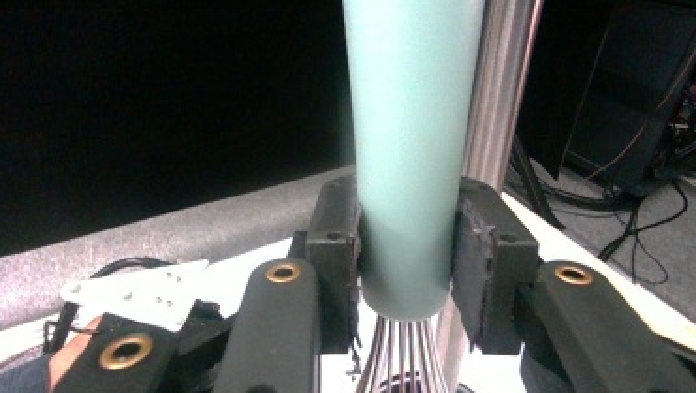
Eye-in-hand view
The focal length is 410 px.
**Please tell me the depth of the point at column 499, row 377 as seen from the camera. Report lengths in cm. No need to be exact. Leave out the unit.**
36

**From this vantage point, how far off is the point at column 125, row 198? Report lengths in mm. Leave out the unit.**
1227

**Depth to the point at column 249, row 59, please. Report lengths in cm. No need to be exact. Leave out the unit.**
115

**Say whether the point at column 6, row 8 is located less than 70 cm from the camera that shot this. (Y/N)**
N

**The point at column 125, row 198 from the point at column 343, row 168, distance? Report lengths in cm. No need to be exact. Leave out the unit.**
72

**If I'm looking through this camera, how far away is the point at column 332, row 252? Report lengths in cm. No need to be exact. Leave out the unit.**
8

